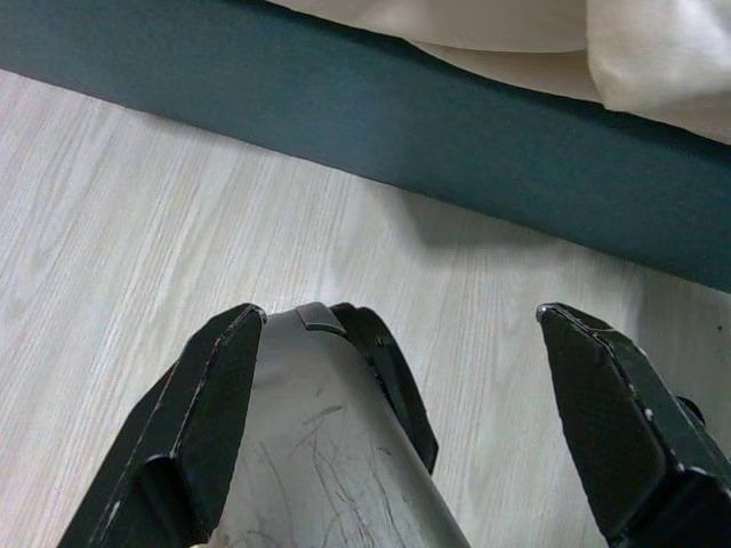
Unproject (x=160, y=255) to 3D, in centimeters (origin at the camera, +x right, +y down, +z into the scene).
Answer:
(-20.1, -1.6, 44.2)

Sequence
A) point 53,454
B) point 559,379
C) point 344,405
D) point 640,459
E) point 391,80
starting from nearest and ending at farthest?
point 640,459, point 559,379, point 344,405, point 391,80, point 53,454

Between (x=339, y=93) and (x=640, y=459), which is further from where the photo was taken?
(x=339, y=93)

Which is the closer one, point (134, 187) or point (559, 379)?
point (559, 379)

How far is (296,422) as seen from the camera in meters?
0.120

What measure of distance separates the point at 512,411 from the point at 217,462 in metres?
0.427

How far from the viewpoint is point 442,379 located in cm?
45.5

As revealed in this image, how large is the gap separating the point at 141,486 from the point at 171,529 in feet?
0.039

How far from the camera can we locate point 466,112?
0.330m

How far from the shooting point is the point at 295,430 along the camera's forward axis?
0.119 m

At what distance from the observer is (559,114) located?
0.307 metres

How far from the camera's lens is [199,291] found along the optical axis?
0.440 meters

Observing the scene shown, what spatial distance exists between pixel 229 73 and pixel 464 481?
41.1 cm

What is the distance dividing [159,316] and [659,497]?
1.435 ft

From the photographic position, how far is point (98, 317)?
16.67 inches

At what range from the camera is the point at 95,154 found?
0.454 m

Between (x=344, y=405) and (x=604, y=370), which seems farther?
(x=344, y=405)

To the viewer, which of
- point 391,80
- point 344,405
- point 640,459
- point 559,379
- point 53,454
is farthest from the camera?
point 53,454

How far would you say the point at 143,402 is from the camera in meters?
0.072

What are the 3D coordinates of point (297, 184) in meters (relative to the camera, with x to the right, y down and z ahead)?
(-0.075, -0.090, 0.477)

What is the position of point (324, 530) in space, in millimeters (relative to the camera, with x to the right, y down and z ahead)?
(-10, 57, 101)

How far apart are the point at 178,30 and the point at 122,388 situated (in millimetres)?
302

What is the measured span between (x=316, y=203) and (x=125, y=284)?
198mm
